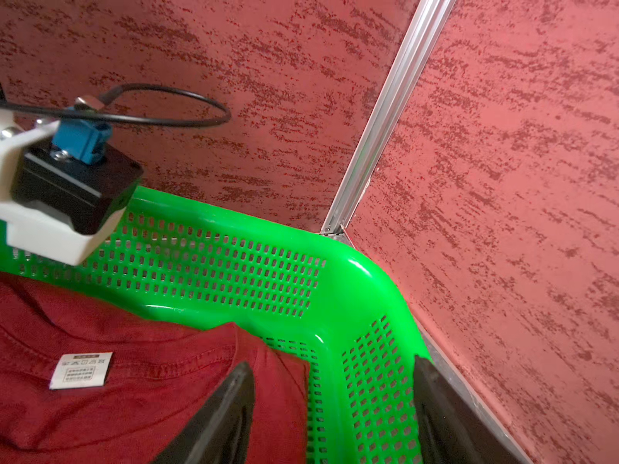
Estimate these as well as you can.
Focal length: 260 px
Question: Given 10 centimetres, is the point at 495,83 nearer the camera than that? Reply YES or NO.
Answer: NO

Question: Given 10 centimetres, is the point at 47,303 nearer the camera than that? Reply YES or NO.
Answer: NO

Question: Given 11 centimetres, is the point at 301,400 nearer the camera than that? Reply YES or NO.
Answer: NO

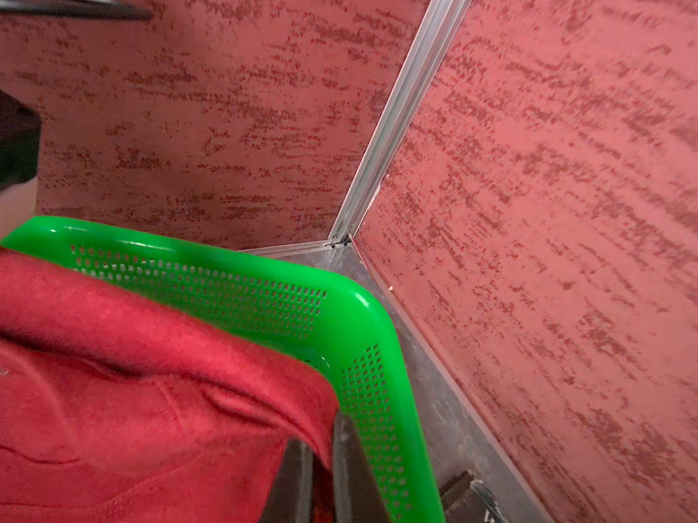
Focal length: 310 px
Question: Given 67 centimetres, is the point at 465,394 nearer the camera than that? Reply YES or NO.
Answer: YES

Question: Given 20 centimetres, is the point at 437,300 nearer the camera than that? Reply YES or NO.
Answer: NO

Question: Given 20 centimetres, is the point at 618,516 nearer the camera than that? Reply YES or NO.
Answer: NO

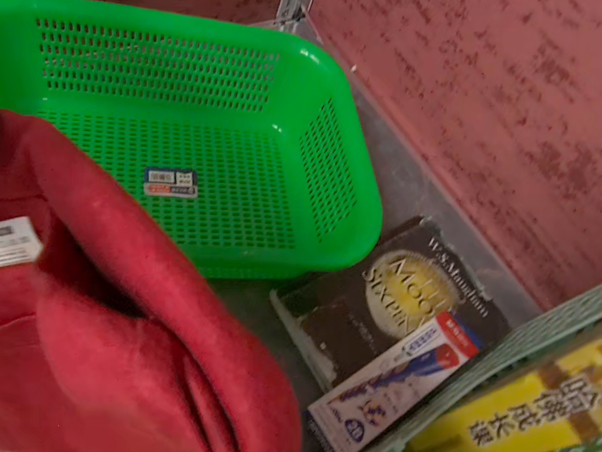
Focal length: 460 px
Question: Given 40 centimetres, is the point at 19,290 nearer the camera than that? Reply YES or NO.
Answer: YES

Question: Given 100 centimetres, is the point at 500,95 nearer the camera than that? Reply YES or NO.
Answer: YES

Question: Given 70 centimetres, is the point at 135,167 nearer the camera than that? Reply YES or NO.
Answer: YES

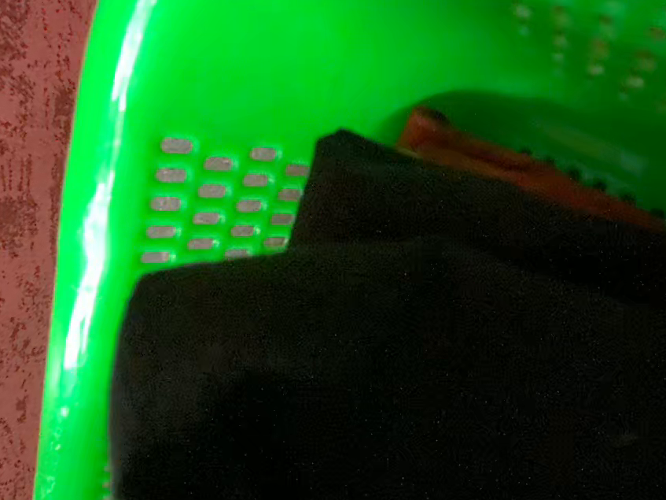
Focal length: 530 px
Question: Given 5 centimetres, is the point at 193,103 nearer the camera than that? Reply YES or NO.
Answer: NO

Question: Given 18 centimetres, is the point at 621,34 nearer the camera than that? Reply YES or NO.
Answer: YES

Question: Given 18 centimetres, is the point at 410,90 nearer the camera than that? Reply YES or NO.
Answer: YES

